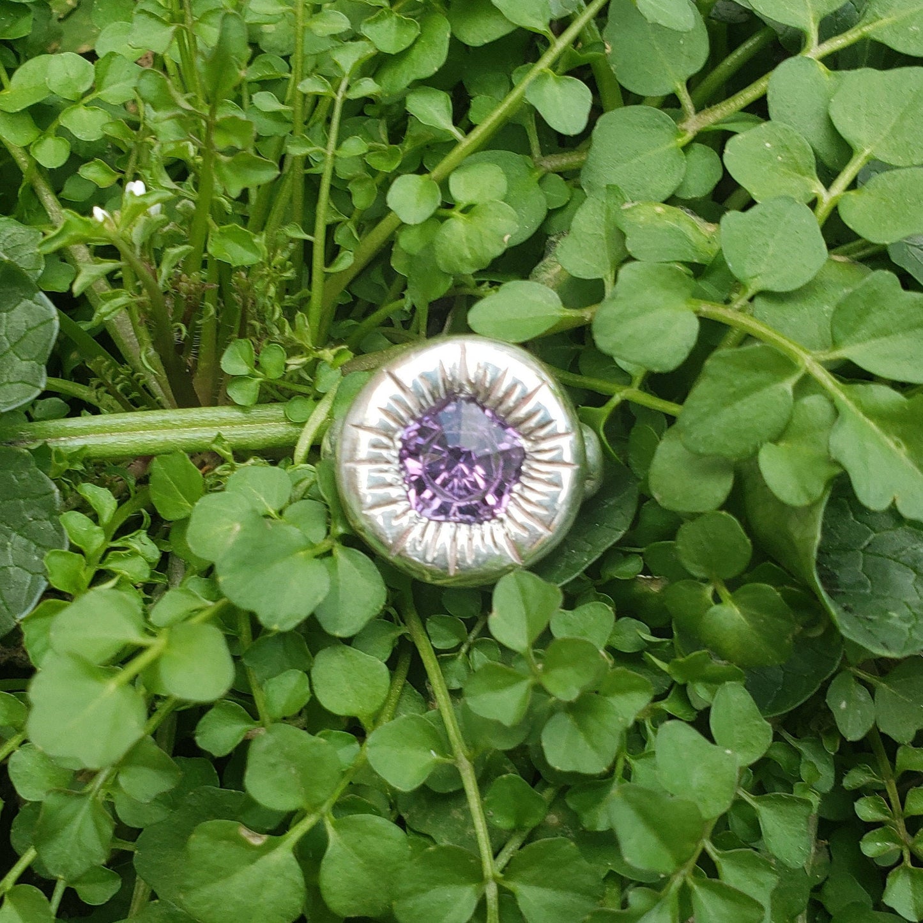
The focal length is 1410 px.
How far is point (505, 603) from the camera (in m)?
0.114
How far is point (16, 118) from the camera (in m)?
0.141
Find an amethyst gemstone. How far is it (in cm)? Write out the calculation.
Pixel: (460, 462)
Opposite edges: (454, 395), (465, 522)
Size in the image = sqrt((465 - 454)**2 + (522 - 395)**2) = 127 px
True size ~ 1.1 cm
Distance from the camera = focal length * true size / size in the image = 1410 * 1.1 / 127 = 12.2 cm
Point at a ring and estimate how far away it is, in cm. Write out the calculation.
Pixel: (464, 462)
Opposite edges: (337, 469), (599, 452)
Size in the image = sqrt((599 - 337)**2 + (469 - 452)**2) = 263 px
True size ~ 2.3 cm
Distance from the camera = focal length * true size / size in the image = 1410 * 2.3 / 263 = 12.3 cm
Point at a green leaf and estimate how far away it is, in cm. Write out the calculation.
Pixel: (738, 402)
Opposite edges: (690, 448), (786, 358)
Size in the image = sqrt((786 - 690)**2 + (448 - 358)**2) = 132 px
True size ~ 1.1 cm
Distance from the camera = focal length * true size / size in the image = 1410 * 1.1 / 132 = 11.8 cm
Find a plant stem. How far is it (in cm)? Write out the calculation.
Pixel: (320, 228)
Opposite edges: (315, 344), (344, 76)
Size in the image = sqrt((344 - 315)**2 + (344 - 76)**2) = 270 px
True size ~ 2.6 cm
Distance from the camera = focal length * true size / size in the image = 1410 * 2.6 / 270 = 13.6 cm
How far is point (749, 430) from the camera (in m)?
0.116
